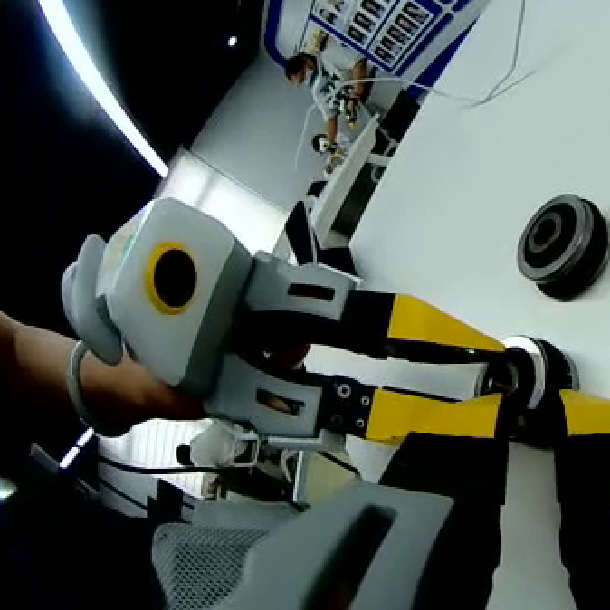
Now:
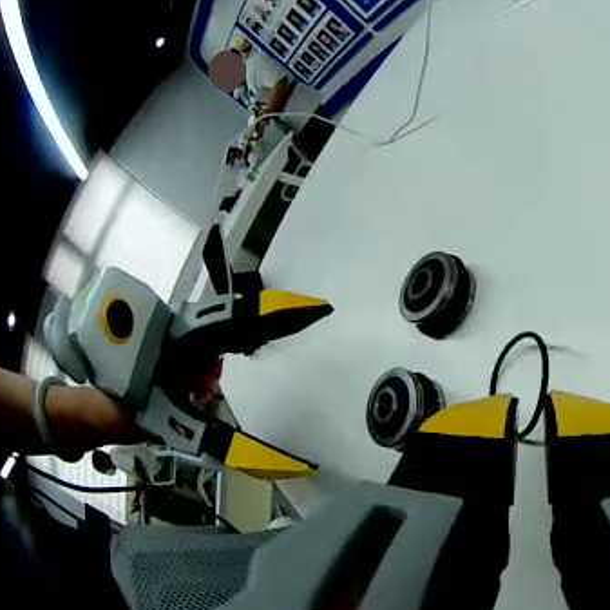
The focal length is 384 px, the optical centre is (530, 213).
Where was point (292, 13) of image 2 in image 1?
[366, 1]
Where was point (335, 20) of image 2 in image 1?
[412, 4]
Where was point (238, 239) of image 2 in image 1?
[327, 222]
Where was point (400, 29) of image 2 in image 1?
[479, 8]
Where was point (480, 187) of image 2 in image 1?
[604, 127]
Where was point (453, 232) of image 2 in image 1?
[576, 178]
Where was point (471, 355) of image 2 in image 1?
out of view
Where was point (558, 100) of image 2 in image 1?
out of view
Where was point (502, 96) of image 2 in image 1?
out of view
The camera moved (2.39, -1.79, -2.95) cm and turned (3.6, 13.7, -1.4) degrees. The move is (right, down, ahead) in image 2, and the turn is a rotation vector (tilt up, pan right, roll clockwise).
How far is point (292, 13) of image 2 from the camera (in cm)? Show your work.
Same point in image 1: (366, 1)
Lens distortion: too large to triangulate
Depth ~ 235.3 cm
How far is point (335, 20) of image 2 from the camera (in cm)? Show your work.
Same point in image 1: (412, 4)
Lens distortion: too large to triangulate
Depth ~ 240.4 cm
